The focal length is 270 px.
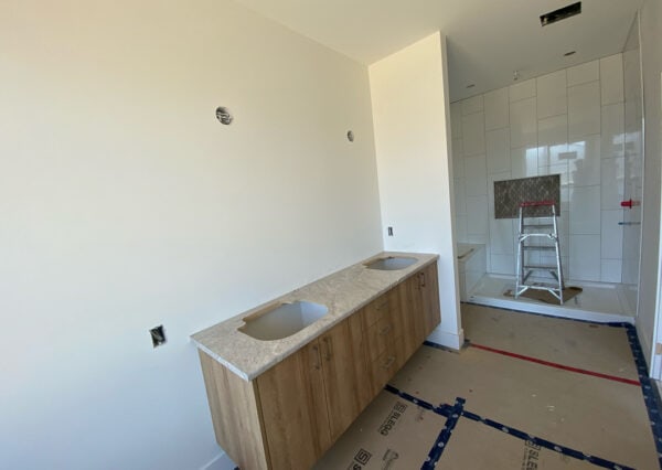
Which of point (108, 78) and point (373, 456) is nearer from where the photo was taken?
point (108, 78)

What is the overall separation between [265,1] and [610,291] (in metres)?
4.25

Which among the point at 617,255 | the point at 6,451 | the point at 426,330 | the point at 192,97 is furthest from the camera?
the point at 617,255

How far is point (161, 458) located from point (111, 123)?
5.08ft

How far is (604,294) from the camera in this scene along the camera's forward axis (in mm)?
3002

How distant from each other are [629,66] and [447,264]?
8.24ft

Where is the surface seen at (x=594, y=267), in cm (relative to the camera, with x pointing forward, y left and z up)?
(322, -308, -38)

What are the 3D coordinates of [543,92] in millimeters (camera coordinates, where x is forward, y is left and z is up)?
(3236, -2501, 1683)

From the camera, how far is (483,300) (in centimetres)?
321

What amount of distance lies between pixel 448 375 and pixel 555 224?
2.17m

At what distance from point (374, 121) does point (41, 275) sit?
248cm

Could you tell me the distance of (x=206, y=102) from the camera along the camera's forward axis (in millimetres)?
1473

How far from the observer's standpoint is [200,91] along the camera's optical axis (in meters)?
1.45

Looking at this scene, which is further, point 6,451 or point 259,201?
point 259,201

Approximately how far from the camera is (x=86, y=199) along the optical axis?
111 centimetres

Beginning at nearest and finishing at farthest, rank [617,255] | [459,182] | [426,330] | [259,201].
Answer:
1. [259,201]
2. [426,330]
3. [617,255]
4. [459,182]

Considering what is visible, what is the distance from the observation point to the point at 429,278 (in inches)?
89.4

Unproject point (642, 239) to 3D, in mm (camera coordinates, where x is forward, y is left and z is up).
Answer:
(2158, -2448, -39)

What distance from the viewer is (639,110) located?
219cm

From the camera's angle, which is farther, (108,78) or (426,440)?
(426,440)

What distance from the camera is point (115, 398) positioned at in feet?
3.83

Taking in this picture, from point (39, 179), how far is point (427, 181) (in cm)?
233

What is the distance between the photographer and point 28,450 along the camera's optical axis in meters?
0.99
